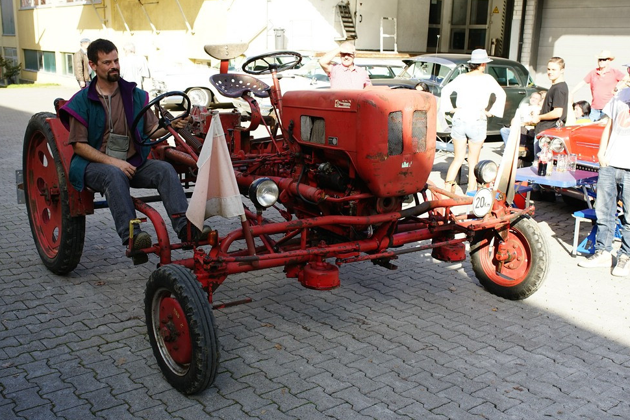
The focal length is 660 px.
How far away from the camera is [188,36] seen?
72.6 feet

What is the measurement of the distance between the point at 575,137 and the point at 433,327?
3.38 m

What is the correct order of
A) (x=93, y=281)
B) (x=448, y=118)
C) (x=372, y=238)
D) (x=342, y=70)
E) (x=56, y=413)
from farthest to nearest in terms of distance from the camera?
(x=448, y=118), (x=342, y=70), (x=93, y=281), (x=372, y=238), (x=56, y=413)

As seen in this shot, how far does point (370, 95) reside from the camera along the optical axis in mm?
4071

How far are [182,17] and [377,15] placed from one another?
666cm

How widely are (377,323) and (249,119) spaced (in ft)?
8.70

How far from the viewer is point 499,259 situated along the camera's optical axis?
485 centimetres

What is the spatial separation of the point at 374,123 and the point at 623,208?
9.45 feet

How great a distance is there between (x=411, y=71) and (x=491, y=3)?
11.4 m

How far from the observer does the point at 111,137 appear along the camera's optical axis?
4.45 meters

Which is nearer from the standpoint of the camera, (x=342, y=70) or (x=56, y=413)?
(x=56, y=413)

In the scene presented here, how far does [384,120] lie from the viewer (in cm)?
404

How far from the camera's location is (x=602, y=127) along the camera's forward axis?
22.8 feet

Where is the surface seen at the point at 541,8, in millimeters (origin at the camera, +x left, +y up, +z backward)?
(-5669, 5028, -16673)

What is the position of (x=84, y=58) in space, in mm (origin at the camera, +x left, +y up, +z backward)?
(4384, 2885, -12561)

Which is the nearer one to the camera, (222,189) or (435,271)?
(222,189)

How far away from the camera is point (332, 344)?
13.7ft

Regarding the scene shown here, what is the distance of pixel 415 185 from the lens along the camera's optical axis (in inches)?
168

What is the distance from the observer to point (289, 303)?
4.86 metres

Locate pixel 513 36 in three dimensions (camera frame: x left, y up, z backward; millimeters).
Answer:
(-5049, 4429, -16971)

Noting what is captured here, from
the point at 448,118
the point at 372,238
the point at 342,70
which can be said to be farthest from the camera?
the point at 448,118

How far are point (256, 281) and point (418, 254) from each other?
1.63m

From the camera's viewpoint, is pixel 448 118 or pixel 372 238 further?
pixel 448 118
